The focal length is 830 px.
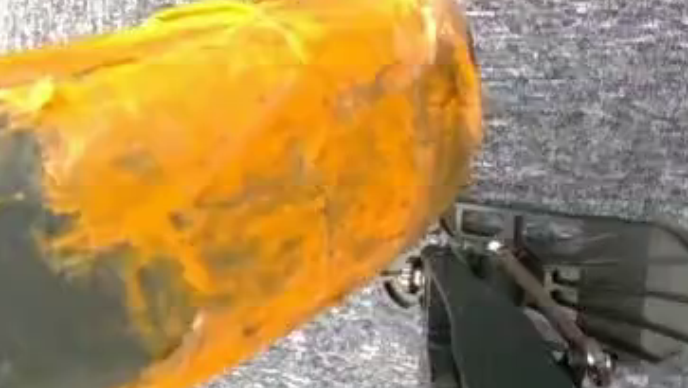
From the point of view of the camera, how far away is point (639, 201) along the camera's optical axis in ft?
1.774

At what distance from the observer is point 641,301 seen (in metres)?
0.539

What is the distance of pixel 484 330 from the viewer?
389 millimetres

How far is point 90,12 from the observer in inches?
28.28

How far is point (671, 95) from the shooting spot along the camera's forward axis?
1.713 feet

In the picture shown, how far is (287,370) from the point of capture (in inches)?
26.75

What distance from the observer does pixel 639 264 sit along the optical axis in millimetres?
536

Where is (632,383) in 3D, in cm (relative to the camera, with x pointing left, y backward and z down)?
(-17.7, -56.4, 11.8)

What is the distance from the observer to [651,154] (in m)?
0.534

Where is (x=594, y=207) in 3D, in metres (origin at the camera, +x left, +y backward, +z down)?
(-0.154, -0.553, 0.007)

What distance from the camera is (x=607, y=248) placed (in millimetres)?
543
